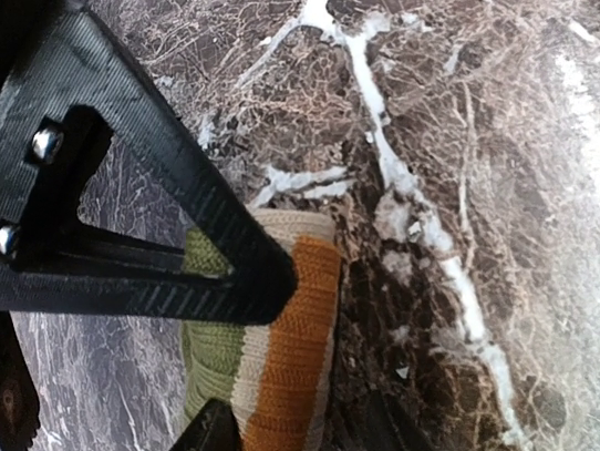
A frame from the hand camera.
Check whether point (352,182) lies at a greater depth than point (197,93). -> no
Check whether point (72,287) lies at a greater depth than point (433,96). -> no
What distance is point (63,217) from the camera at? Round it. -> around 0.09 meters
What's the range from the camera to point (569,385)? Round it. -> around 0.08 meters
